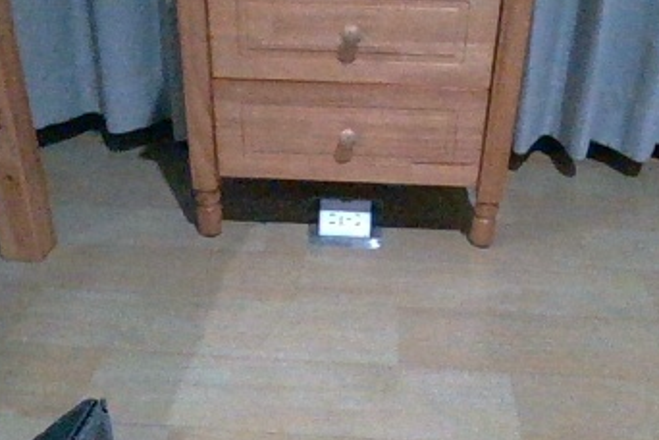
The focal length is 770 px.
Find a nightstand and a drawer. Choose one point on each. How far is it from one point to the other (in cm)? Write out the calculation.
Nightstand: pixel (355, 12), depth ~ 97.5 cm
Drawer: pixel (282, 22), depth ~ 98.5 cm
Difference in the image plane ~ 9.4 cm
Depth difference = 98.5 - 97.5 = 1.0 cm
Straight-line distance = sqrt(difference in the image plane**2 + depth difference**2) = sqrt(9.4**2 + 1.0**2) = 9.5 cm
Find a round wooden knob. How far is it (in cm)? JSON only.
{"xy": [347, 141], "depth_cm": 105.8}
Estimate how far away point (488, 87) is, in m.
1.012
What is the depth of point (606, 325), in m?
1.015
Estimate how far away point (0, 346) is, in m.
0.944
